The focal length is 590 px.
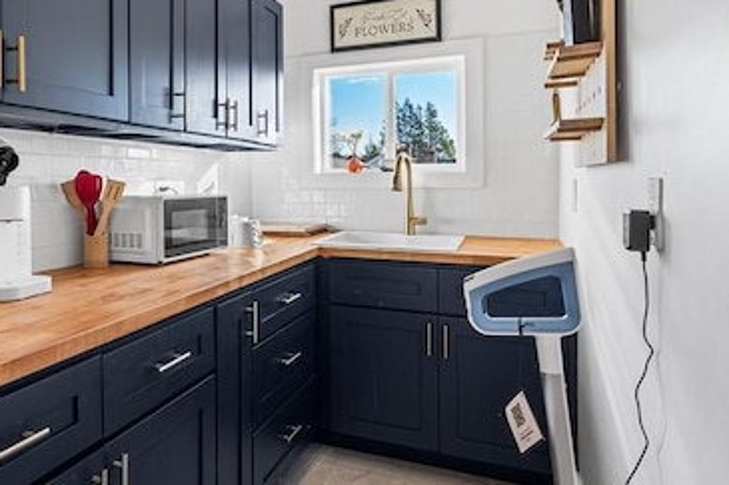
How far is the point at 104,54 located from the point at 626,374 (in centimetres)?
164

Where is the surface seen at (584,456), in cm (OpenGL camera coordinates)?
(77, -76, -231)

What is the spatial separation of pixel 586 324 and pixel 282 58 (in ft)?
6.32

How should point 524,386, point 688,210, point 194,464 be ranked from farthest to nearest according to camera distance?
point 524,386, point 194,464, point 688,210

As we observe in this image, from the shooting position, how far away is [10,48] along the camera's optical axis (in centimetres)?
132

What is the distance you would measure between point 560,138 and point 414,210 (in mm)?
1299

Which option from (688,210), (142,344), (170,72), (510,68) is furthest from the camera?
(510,68)

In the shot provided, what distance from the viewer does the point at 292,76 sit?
338 cm

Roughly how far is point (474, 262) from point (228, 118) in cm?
118

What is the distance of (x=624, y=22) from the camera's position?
1.46 metres

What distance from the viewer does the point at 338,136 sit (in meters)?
3.40

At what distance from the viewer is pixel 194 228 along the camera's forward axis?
91.3 inches

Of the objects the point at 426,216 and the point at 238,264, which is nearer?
the point at 238,264

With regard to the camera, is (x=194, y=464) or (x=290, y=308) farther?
(x=290, y=308)

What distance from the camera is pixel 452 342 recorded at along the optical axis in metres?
2.52

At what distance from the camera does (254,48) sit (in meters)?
2.68

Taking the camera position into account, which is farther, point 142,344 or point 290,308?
point 290,308

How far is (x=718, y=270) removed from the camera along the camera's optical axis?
2.79 feet

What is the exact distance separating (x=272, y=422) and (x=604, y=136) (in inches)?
56.1

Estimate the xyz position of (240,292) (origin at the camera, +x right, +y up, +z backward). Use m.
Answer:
(-0.40, -0.16, -1.87)

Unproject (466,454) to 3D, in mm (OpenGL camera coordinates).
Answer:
(396, -858, -2548)

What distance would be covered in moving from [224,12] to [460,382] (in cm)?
183

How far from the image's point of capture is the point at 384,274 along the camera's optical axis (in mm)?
2562
